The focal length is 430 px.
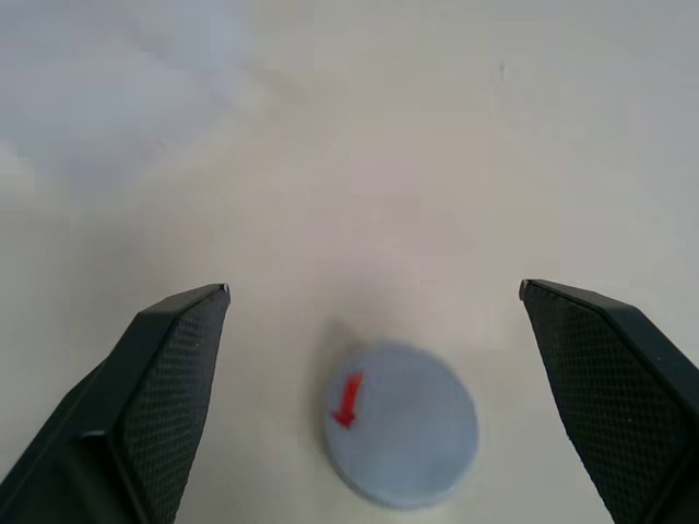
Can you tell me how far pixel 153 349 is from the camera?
65 mm

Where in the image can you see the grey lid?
(403,425)

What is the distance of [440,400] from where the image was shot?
0.127m

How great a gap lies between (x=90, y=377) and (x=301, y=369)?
0.076 meters

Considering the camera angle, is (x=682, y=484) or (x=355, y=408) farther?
(x=355, y=408)

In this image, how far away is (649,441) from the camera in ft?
0.200

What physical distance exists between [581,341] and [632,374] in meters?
0.013

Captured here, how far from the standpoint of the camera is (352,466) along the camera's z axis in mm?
120

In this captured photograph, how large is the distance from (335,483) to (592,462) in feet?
0.234

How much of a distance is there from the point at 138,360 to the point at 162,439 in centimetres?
1.3

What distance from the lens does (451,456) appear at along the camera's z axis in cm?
12.0

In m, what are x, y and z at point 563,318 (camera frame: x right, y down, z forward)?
(0.043, 0.011, 0.084)

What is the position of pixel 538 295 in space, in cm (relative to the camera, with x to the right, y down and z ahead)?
(4.3, 0.8, 9.5)

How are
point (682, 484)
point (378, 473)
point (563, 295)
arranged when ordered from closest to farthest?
point (682, 484) → point (563, 295) → point (378, 473)

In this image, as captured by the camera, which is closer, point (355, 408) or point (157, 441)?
point (157, 441)

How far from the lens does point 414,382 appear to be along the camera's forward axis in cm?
13.1

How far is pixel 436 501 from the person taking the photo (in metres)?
0.117

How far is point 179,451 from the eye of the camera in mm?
71
